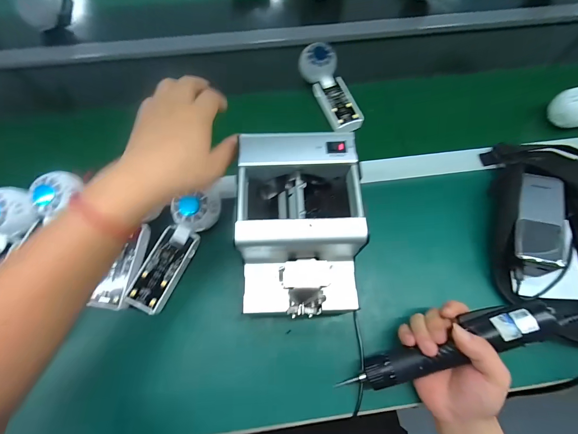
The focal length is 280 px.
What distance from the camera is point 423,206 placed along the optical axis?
442 mm

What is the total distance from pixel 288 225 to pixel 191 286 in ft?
0.658

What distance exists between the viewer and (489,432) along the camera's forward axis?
0.939ft

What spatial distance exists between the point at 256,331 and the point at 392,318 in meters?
0.178

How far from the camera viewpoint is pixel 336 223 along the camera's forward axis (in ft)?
0.859

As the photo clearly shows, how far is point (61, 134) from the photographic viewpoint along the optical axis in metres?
1.148

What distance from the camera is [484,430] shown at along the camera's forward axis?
11.29 inches

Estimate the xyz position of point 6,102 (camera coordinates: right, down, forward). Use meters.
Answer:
(-0.949, -0.383, 0.945)

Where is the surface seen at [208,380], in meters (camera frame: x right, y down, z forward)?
(-0.106, 0.215, 0.370)

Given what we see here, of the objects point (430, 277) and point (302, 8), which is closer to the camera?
point (430, 277)

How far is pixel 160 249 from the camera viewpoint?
0.370 metres

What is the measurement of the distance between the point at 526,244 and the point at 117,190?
0.502 meters

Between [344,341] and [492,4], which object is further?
[492,4]

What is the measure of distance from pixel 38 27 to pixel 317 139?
702 mm

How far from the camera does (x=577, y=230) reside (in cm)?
37.5

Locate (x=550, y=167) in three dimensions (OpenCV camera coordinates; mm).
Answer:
(377, -71, 407)

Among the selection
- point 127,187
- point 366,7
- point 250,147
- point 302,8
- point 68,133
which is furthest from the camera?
point 68,133

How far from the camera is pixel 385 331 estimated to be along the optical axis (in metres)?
0.358

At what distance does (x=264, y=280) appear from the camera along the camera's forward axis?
301 mm

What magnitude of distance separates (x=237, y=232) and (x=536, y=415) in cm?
125.6

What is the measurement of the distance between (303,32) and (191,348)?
2.890 feet

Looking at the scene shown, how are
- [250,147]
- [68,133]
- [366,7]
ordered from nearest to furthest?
[250,147] < [366,7] < [68,133]

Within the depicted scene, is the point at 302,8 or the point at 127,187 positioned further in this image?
the point at 302,8
